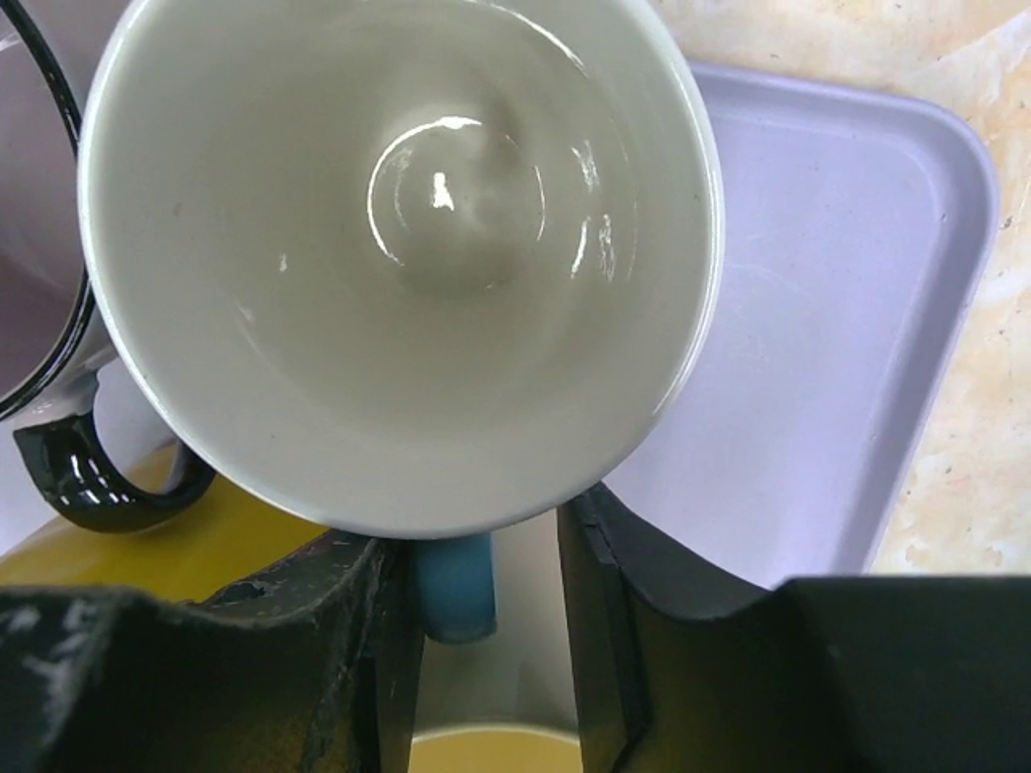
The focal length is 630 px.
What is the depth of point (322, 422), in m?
0.100
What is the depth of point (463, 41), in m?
0.106
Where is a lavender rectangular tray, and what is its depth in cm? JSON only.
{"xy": [864, 200], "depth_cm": 17.9}
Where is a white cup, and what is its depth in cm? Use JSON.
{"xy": [403, 240], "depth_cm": 12.9}
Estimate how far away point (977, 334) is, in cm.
19.6
